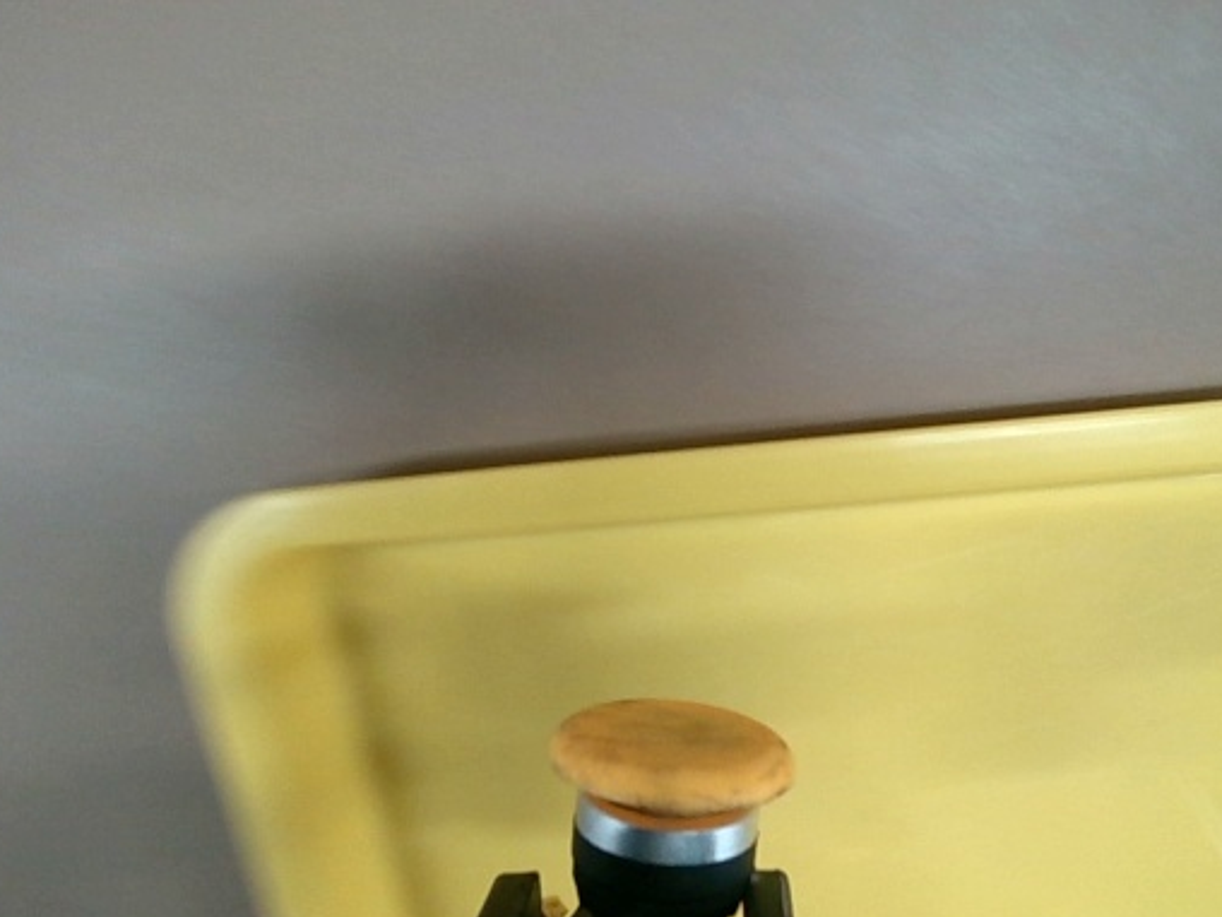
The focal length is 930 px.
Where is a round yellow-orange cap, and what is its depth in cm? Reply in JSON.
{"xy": [672, 759], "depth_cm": 15.0}
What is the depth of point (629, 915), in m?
0.147
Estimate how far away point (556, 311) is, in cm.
23.1
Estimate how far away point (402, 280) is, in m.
0.230
